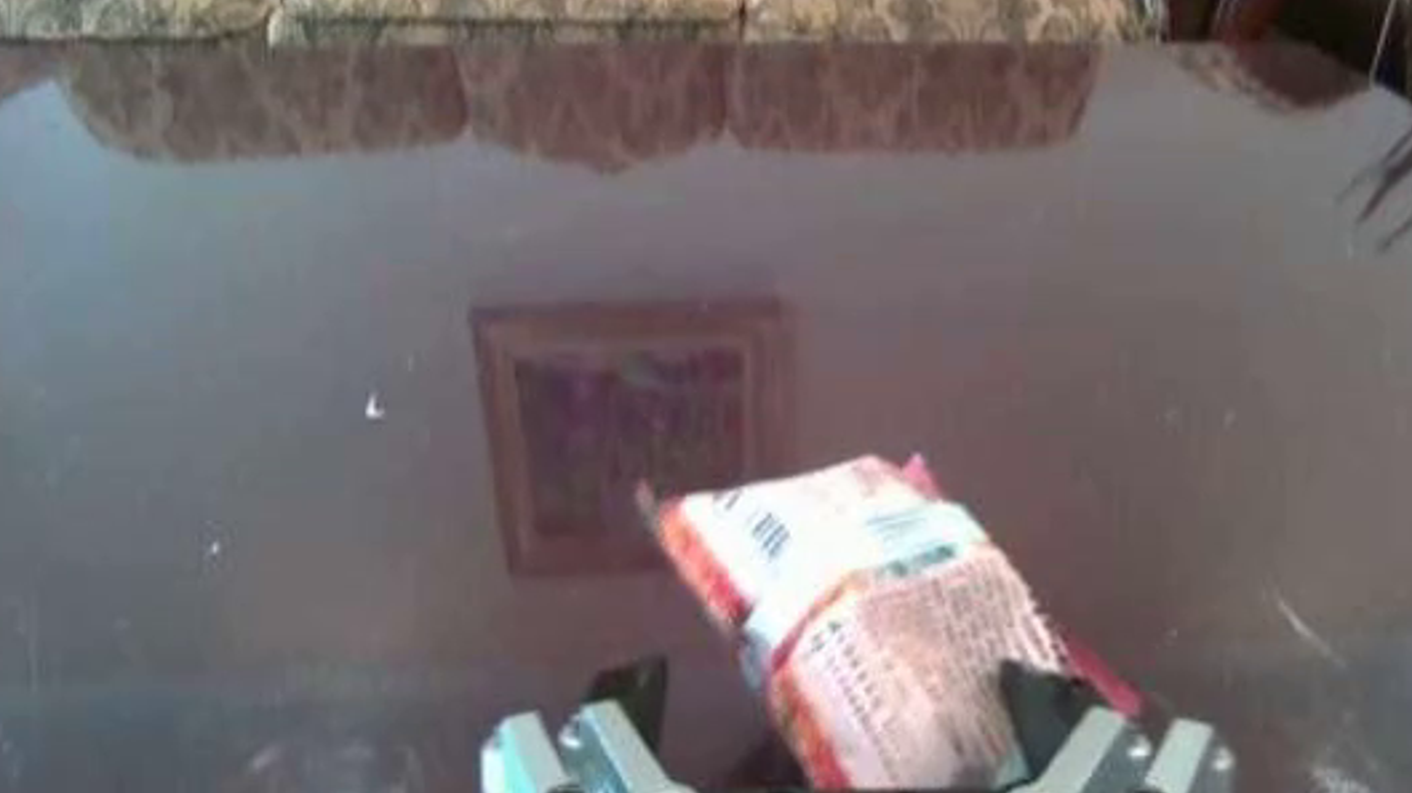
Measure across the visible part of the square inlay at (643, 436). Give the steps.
Real size ~ 12.2 cm
Endpoints: (490, 441), (794, 433)
Size in the image = sqrt((794 - 490)**2 + (441 - 433)**2) = 304 px
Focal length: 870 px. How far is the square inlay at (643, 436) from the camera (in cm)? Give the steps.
Depth = focal length * real size / size in the image = 870 * 12.2 / 304 = 34.9 cm
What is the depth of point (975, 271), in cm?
45.5
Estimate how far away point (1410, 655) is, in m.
0.281
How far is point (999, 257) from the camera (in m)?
0.469
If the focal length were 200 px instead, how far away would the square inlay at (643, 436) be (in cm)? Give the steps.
Depth = focal length * real size / size in the image = 200 * 12.2 / 304 = 8.0 cm
